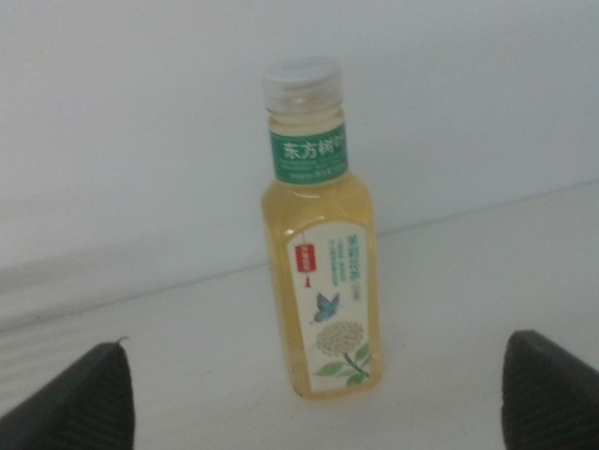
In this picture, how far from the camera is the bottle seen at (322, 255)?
About 33.6 centimetres
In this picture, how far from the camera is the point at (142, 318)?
About 48.5 centimetres
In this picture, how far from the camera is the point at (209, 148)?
About 47.5 centimetres
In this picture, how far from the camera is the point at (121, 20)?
About 41.3 centimetres
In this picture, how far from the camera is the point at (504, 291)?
About 47.1 centimetres
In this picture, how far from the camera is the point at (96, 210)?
About 47.3 centimetres
